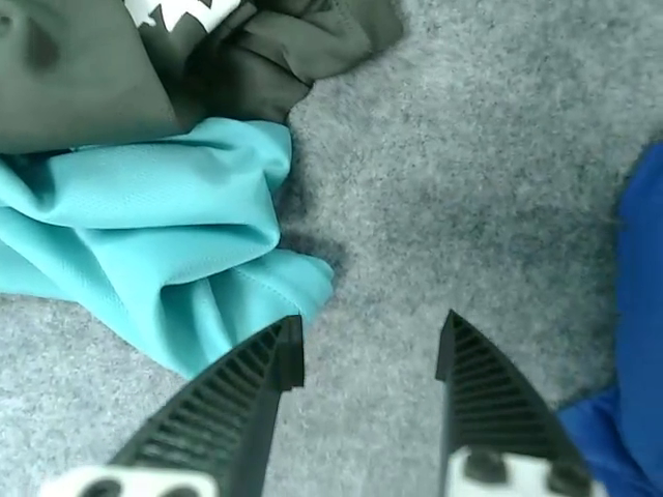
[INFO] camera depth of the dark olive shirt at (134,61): 15.1 centimeters.
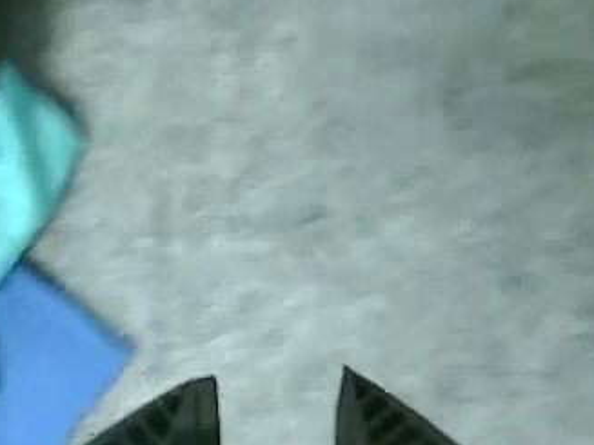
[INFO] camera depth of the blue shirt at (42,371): 24.6 centimeters.
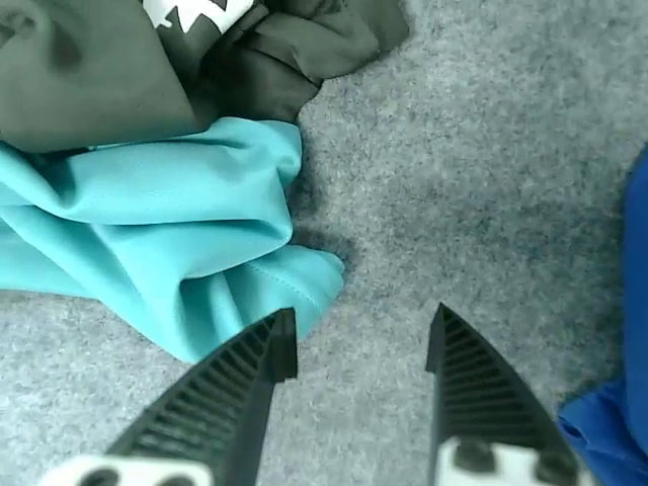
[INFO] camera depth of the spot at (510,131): 19.4 centimeters.
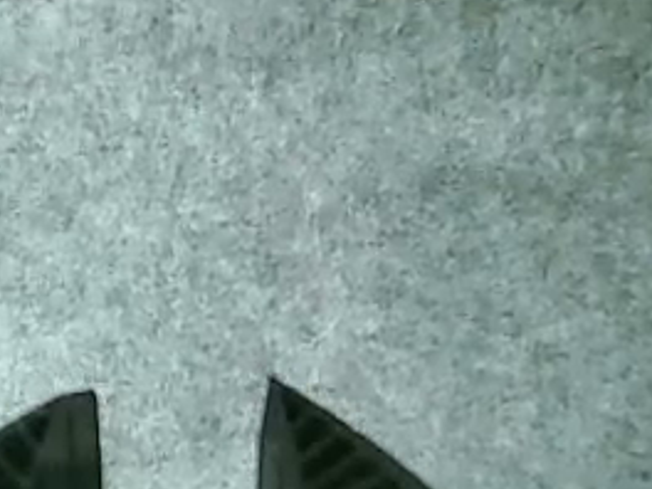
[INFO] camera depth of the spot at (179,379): 23.4 centimeters.
